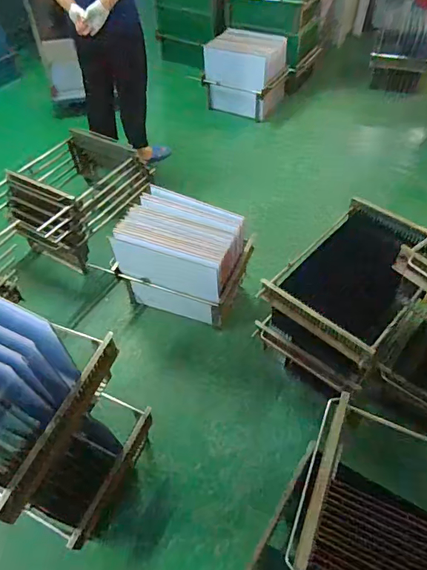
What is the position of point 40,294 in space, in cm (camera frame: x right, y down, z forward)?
(-87.7, 4.7, 212.0)

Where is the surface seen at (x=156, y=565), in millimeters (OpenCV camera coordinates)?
(-176, 870, 1300)

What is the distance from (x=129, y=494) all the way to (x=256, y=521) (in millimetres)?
442

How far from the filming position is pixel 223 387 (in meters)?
1.852

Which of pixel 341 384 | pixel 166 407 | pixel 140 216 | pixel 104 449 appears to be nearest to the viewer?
pixel 104 449

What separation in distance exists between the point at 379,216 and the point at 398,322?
1.709 feet

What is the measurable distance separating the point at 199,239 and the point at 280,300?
1.428 feet

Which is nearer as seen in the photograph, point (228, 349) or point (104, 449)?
point (104, 449)

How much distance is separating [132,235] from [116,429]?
751 millimetres

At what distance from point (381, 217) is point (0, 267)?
1.539 meters

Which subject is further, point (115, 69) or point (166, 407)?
point (115, 69)

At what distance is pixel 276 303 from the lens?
1.497 metres

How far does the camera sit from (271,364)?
5.767ft

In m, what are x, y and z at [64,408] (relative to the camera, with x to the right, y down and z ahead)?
(-0.335, 0.278, 0.941)

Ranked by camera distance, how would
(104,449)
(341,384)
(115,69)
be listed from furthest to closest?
(115,69), (341,384), (104,449)

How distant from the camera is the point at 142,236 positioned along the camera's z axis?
1700 millimetres

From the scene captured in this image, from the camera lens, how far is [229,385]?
1840mm

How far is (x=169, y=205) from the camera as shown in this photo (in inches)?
70.56

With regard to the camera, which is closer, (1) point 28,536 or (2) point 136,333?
(1) point 28,536

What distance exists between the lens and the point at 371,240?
1.762m

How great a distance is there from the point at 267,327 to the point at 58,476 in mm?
891

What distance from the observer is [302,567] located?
816 mm

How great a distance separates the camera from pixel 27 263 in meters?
2.140
